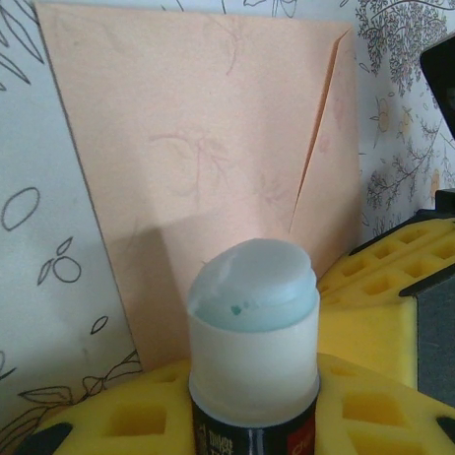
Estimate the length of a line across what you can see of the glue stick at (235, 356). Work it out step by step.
Physical size ≈ 2.2 cm
Edges: (191, 356), (316, 356)
Apparent size = 316 − 191 = 125 px
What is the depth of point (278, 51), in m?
0.112
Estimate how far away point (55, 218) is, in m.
0.069
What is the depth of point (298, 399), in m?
0.065
